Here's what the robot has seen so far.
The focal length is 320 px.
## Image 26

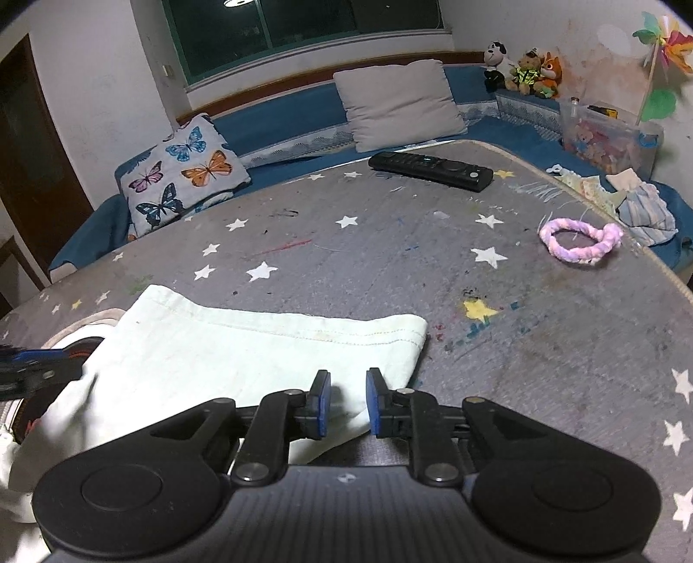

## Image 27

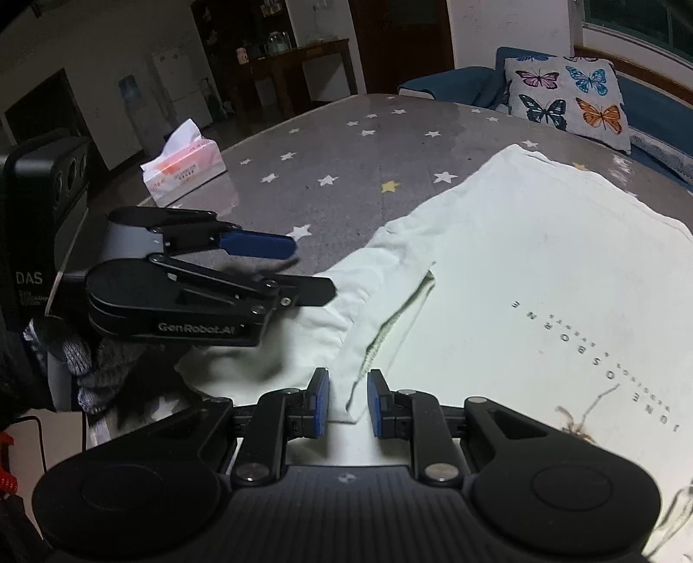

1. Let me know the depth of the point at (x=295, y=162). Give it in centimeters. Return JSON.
{"answer_cm": 41.2}
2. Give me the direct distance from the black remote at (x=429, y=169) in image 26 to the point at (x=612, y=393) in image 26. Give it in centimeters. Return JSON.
{"answer_cm": 30.1}
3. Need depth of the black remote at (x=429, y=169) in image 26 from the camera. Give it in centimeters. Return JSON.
{"answer_cm": 34.4}
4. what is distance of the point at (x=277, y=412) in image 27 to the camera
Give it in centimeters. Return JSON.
{"answer_cm": 8.5}
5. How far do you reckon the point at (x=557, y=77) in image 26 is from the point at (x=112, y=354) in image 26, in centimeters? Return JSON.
{"answer_cm": 191.4}
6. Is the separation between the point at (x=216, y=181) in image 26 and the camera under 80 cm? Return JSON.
{"answer": false}
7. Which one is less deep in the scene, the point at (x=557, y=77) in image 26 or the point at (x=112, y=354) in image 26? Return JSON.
{"answer": "point at (x=112, y=354) in image 26"}
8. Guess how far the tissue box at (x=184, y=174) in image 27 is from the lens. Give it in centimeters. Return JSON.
{"answer_cm": 40.5}
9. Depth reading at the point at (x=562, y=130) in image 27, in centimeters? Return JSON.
{"answer_cm": 38.2}
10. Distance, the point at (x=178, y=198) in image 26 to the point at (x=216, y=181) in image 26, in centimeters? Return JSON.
{"answer_cm": 20.4}
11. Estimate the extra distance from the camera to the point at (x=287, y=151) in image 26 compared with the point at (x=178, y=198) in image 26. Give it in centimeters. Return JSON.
{"answer_cm": 27.7}
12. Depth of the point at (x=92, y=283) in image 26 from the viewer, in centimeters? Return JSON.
{"answer_cm": 38.1}
